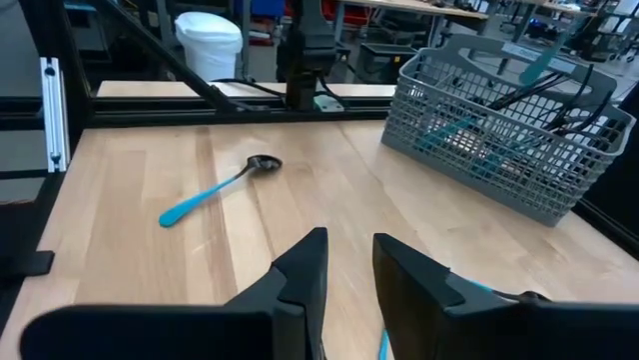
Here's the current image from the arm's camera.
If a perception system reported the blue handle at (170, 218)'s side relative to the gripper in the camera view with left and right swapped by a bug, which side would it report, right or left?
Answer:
right
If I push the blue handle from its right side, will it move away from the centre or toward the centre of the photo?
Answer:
away from the centre
